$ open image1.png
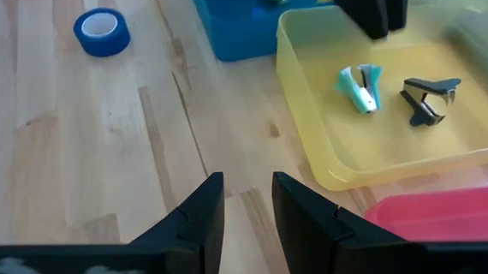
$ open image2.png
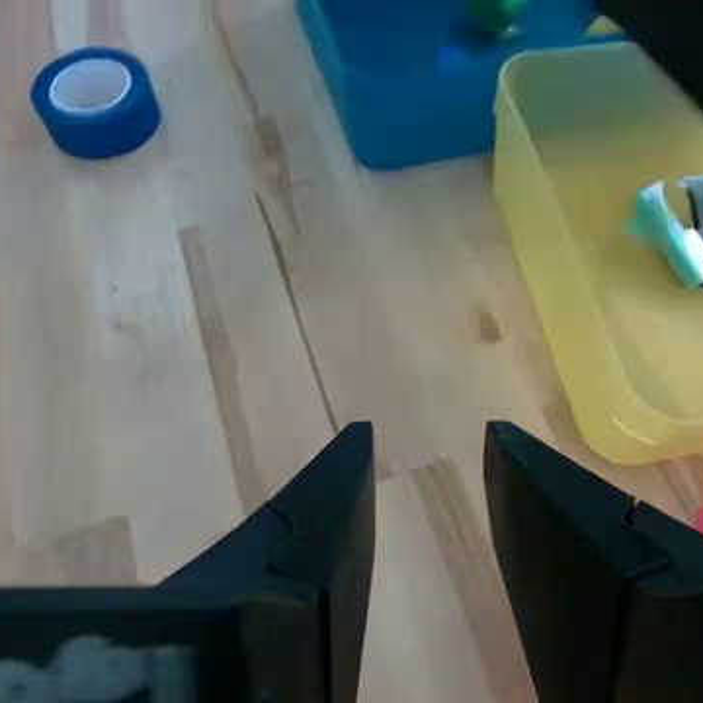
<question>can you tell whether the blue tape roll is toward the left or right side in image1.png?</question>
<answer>left</answer>
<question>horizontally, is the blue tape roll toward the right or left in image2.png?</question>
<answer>left</answer>
